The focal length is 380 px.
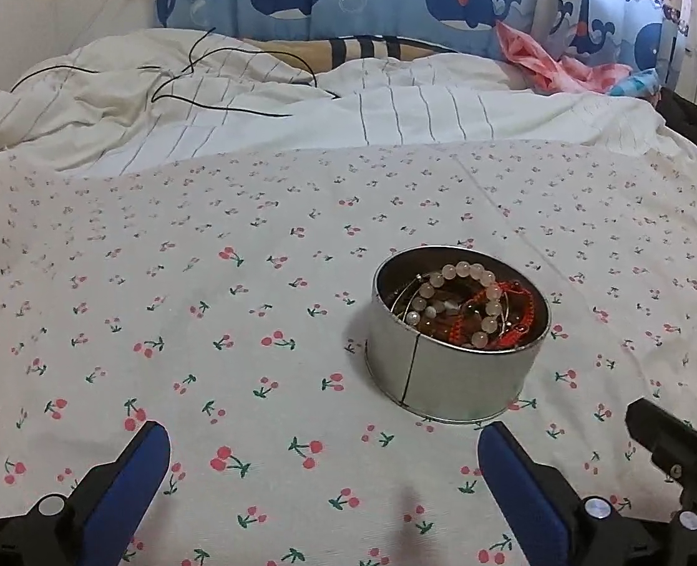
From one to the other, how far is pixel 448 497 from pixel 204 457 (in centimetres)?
11.4

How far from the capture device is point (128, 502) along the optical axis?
74 mm

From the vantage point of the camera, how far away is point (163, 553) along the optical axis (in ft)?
0.38

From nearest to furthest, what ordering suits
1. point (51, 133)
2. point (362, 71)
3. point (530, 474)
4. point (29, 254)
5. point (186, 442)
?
point (530, 474) < point (186, 442) < point (29, 254) < point (51, 133) < point (362, 71)

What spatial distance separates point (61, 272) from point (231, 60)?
72.6 centimetres

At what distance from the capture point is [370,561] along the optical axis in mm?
122

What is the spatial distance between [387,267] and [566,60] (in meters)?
1.14

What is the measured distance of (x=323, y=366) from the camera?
205 mm

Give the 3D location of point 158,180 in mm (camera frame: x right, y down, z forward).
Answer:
(-228, -130, 416)

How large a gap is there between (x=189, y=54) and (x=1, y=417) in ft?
2.85

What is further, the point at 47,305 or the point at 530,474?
the point at 47,305

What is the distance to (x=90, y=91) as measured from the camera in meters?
0.53

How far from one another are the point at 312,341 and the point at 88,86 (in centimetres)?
69.6

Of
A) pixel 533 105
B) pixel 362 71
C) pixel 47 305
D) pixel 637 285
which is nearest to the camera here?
pixel 47 305

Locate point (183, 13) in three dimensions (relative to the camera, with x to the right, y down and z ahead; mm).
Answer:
(-406, -720, 754)

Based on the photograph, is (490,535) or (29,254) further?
(29,254)

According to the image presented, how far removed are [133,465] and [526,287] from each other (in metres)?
0.21

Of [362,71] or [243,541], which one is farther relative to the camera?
[362,71]

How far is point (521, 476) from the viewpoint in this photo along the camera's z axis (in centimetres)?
8.2

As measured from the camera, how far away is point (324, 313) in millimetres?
240

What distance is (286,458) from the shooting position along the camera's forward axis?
160 mm

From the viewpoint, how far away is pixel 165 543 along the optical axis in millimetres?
121

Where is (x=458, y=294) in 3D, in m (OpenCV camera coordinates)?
(0.060, 0.006, 0.204)
